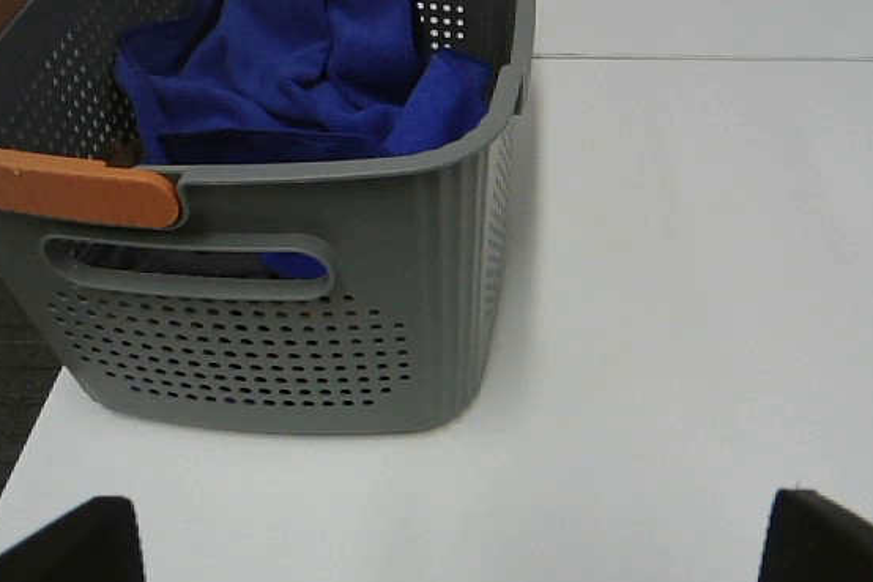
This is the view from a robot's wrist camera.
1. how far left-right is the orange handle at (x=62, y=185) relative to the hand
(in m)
It's 0.138 meters to the left.
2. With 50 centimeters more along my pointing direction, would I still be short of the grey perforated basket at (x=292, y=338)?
no
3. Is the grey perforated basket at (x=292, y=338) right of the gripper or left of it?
Left, I think.
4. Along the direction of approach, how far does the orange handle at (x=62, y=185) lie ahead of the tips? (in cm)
Close to 18.6 centimeters.
